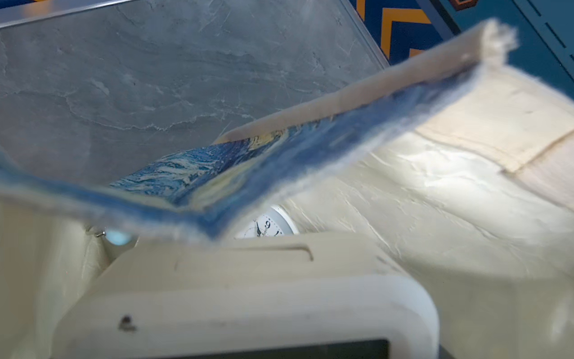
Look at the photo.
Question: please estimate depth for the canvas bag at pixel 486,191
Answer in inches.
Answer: 5.5in

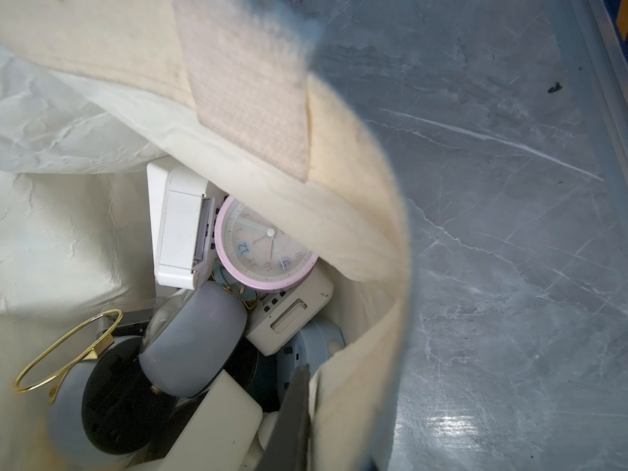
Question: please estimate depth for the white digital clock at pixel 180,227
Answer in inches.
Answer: 8.0in

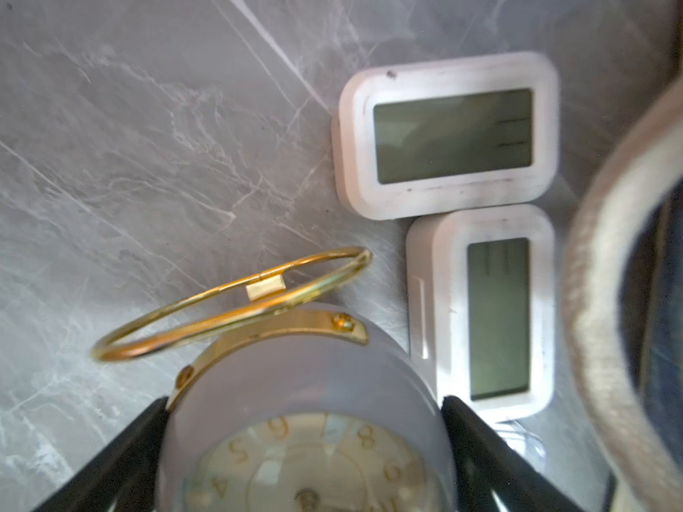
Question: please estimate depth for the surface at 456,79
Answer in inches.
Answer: 4.6in

